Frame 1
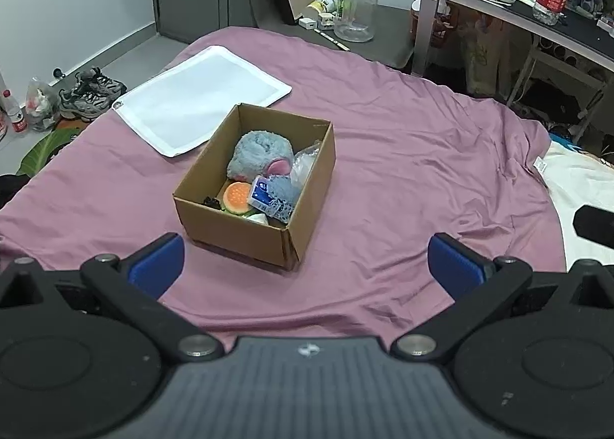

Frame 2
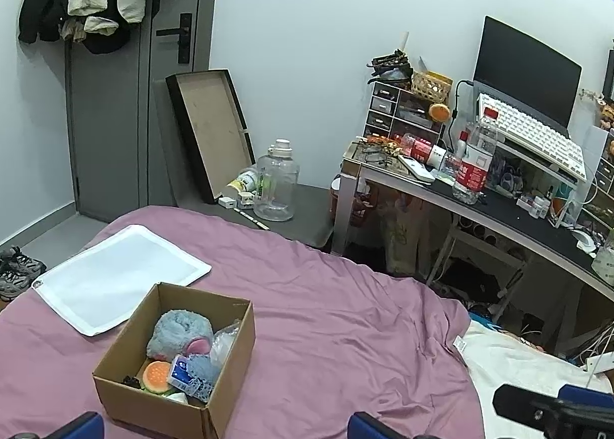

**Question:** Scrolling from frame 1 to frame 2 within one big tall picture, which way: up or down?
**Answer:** up

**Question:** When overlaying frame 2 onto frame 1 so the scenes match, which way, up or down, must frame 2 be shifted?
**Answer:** up

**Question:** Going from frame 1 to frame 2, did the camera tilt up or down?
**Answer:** up

